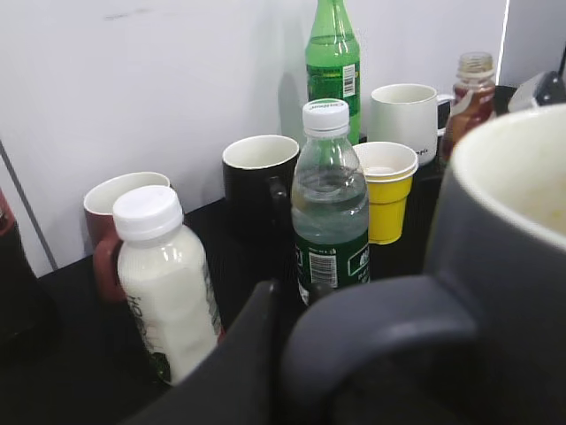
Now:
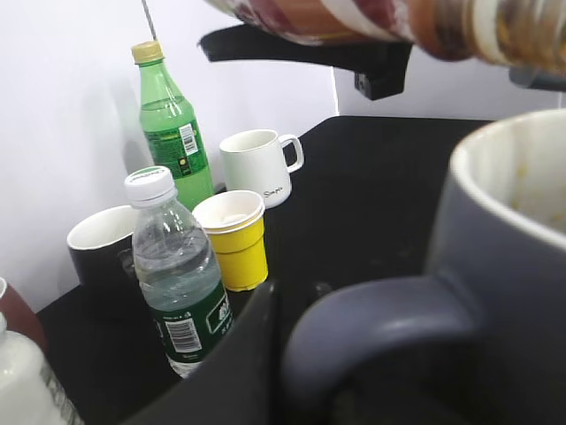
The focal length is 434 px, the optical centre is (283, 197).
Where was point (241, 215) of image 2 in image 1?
[388, 168]
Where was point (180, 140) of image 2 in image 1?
[341, 80]
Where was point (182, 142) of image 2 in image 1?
[343, 82]
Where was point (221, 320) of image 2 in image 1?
[360, 265]
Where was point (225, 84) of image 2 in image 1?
[391, 29]
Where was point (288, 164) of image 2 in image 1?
[439, 126]
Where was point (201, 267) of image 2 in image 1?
[354, 210]
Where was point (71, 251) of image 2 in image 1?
[224, 166]
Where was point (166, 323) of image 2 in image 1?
[310, 254]
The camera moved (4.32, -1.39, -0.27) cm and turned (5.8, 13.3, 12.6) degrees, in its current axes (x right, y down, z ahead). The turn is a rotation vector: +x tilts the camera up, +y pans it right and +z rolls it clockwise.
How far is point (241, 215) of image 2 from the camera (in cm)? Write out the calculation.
Same point in image 1: (388, 168)
Lens distortion: small
Without the rotation = (388, 168) rotated by (-5.8, -13.3, -12.6) degrees = (282, 201)
Parallax in x = 282 − 241 = 41 px
Pixels from centre = 282 − 283 = -1 px
Depth = (focal length × move right − pixels from centre × move ahead) / parallax = (434 × 4.32 − (-1) × (-0.27)) / 41 = (1874.88 − 0.27) / 41 = 1874.61 / 41 = 45.7 cm
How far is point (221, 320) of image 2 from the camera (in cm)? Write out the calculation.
Same point in image 1: (360, 265)
Lens distortion: small
Without the rotation = (360, 265) rotated by (-5.8, -13.3, -12.6) degrees = (277, 301)
Parallax in x = 277 − 221 = 56 px
Pixels from centre = 277 − 283 = -6 px
Depth = (focal length × move right − pixels from centre × move ahead) / parallax = (434 × 4.32 − (-6) × (-0.27)) / 56 = (1874.88 − 1.62) / 56 = 1873.26 / 56 = 33.5 cm
